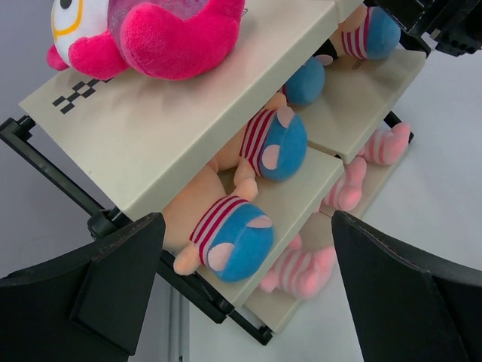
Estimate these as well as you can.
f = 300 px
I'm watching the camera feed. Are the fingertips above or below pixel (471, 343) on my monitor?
In the photo, the fingertips are above pixel (471, 343).
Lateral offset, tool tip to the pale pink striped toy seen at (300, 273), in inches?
3.3 inches right.
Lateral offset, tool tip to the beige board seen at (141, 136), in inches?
3.0 inches left.
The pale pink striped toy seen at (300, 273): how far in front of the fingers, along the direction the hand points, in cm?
Estimated 10.4 centimetres.
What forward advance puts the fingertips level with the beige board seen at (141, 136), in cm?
About 8.0 centimetres along the axis.
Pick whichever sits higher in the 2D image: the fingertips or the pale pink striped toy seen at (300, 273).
In the 2D image, the fingertips appear higher than the pale pink striped toy seen at (300, 273).
